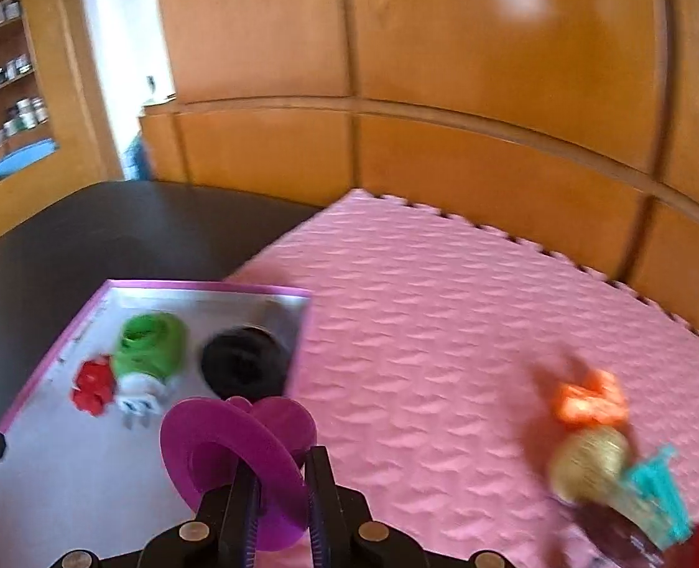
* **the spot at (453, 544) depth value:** 16.8cm
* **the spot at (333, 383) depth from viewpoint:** 25.6cm
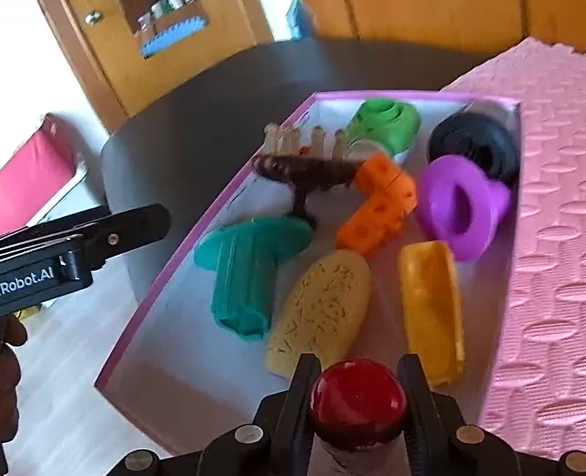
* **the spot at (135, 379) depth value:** 19.6cm
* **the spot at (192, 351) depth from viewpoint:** 20.8cm
